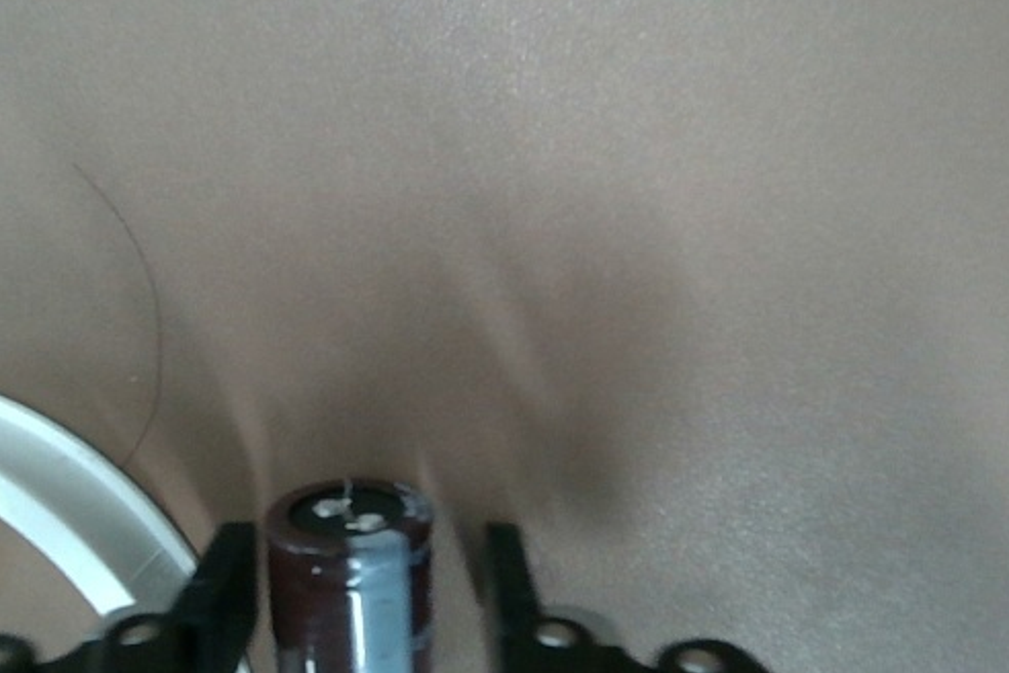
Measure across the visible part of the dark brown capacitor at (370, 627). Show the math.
Physical size: about 2.7 cm
Opposite edges: (273, 627), (431, 627)
Apparent size = 431 - 273 = 158 px
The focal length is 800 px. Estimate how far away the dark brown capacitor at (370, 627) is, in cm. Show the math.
Distance from the camera = focal length * physical size / apparent size = 800 * 2.7 / 158 = 13.7 cm
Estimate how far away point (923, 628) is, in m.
0.142
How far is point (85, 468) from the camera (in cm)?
16.2
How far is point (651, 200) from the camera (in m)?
0.138
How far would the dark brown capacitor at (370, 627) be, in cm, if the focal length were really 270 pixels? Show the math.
Distance from the camera = focal length * physical size / apparent size = 270 * 2.7 / 158 = 4.6 cm
